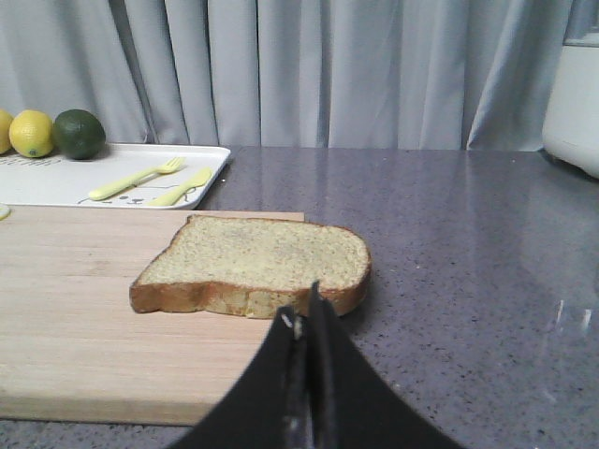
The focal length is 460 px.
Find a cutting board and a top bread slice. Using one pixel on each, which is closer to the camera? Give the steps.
Cutting board: pixel (84, 359), depth ~ 23.8 cm
Top bread slice: pixel (248, 267), depth ~ 29.5 cm
Depths: 23.8 < 29.5
Closer to the camera: cutting board
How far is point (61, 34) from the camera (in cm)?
71.4
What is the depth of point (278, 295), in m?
0.27
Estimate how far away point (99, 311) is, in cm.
27.9
